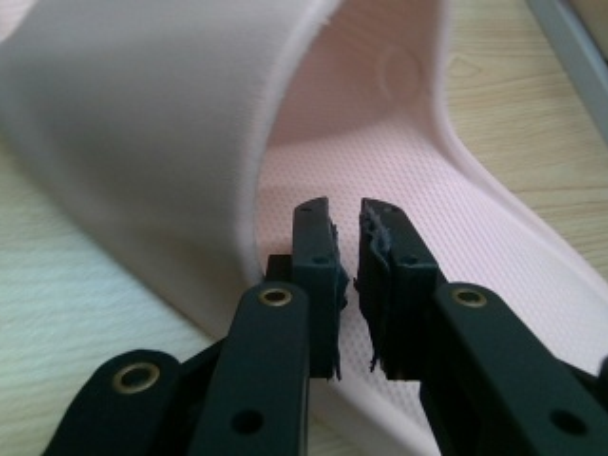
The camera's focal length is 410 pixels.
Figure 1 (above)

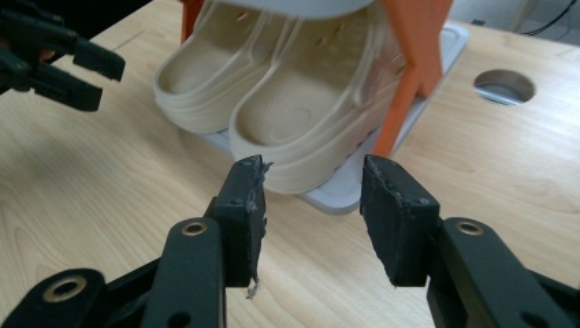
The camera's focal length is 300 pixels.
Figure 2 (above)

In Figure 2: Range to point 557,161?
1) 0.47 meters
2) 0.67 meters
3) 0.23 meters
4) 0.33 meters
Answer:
3) 0.23 meters
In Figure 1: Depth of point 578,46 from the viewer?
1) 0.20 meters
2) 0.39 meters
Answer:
1) 0.20 meters
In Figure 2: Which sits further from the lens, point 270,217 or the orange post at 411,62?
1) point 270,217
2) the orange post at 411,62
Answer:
1) point 270,217
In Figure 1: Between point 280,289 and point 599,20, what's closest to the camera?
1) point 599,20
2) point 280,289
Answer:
2) point 280,289
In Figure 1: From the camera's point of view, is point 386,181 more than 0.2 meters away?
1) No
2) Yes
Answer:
1) No
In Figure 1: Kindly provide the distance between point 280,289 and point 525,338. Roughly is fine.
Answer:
0.04 meters.
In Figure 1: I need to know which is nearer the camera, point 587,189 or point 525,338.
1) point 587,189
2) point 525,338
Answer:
2) point 525,338
